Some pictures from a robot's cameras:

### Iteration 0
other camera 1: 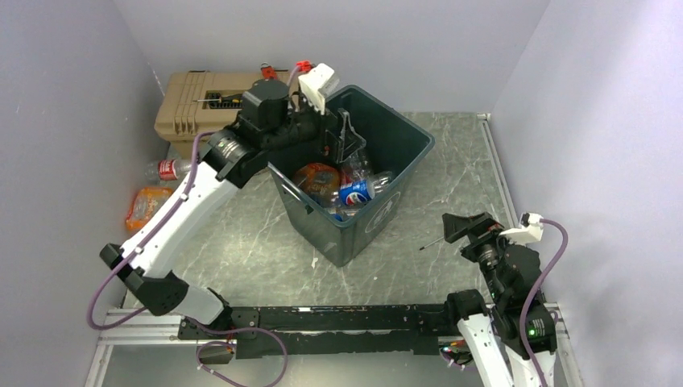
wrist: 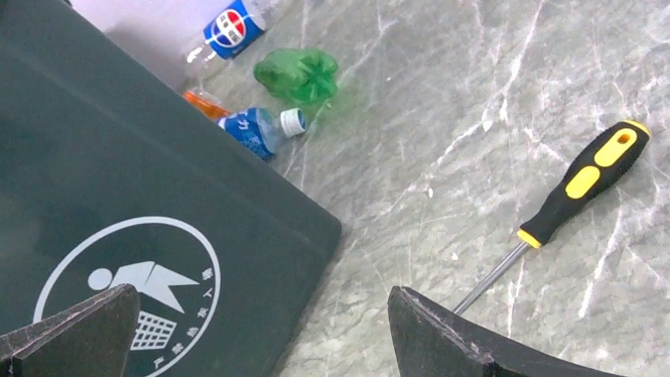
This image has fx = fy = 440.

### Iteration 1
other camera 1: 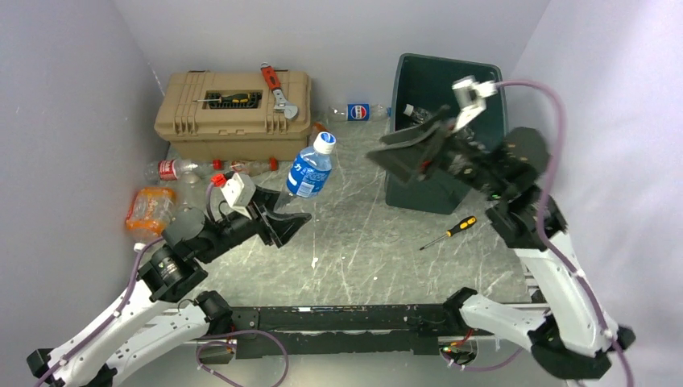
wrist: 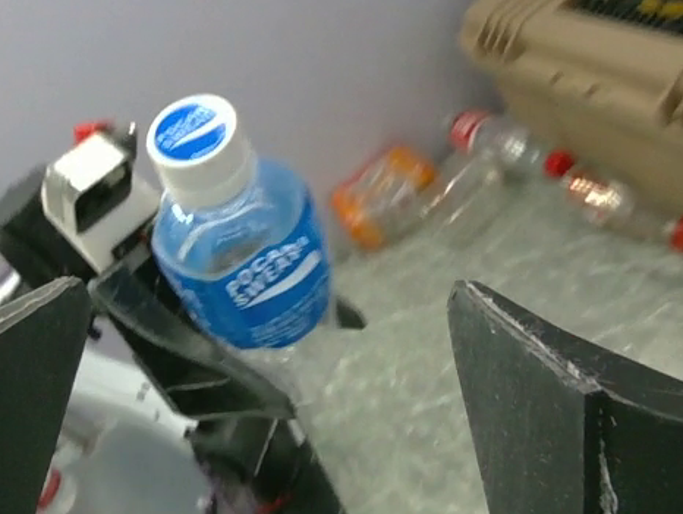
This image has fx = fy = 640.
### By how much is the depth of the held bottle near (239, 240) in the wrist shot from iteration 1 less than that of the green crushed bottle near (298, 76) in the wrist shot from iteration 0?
24.9 centimetres

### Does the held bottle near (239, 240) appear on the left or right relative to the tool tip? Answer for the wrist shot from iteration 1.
Left

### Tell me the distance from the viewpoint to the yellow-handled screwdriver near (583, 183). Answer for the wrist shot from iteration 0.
29.8 centimetres

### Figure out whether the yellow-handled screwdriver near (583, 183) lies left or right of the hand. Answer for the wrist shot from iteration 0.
Right

